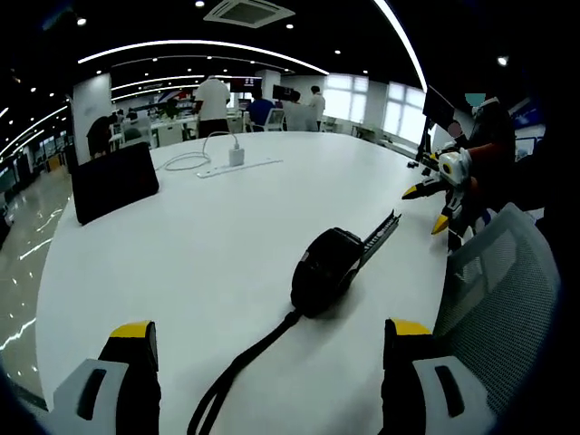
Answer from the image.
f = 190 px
Prompt: How much distance lies between the tape measure at pixel x=327, y=268 and the spot at x=362, y=120, point to point?
1) 6.078 meters
2) 3.304 meters
Response: 1

Prompt: Which would the camera see as farther away: the spot at x=352, y=169 or the tape measure at pixel x=327, y=268?
1) the spot at x=352, y=169
2) the tape measure at pixel x=327, y=268
Response: 1

Prompt: What distance separates the spot at x=206, y=101 from the camera?
1) 1.458 meters
2) 2.257 meters
3) 3.494 meters
4) 0.942 meters
Response: 2

